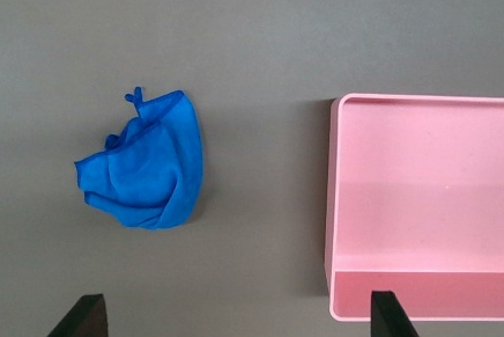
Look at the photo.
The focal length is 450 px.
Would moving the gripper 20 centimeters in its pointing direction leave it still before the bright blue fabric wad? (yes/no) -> Yes.
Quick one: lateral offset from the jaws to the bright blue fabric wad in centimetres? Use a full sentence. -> The TCP must translate sideways to align with the bright blue fabric wad, by 12.9 centimeters left.
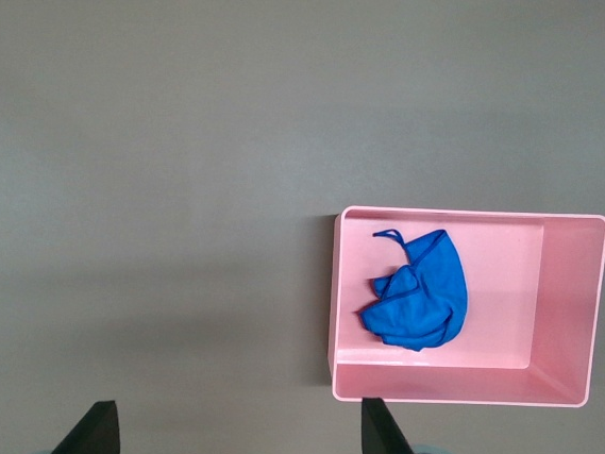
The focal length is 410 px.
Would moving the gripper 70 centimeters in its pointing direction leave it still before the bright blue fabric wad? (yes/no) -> No.
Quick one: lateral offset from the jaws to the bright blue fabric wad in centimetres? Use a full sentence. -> The TCP must translate sideways to align with the bright blue fabric wad, by 22.1 centimeters right.
